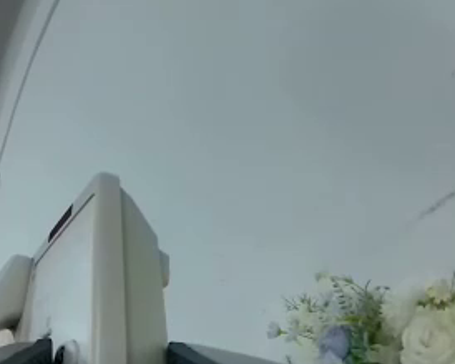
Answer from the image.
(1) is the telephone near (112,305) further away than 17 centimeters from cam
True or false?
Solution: false
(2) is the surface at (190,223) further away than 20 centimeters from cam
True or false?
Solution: true
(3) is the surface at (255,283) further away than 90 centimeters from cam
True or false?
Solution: false
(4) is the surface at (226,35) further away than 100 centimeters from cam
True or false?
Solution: false
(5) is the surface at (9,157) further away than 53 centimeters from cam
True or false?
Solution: true
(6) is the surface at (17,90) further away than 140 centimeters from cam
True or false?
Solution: false
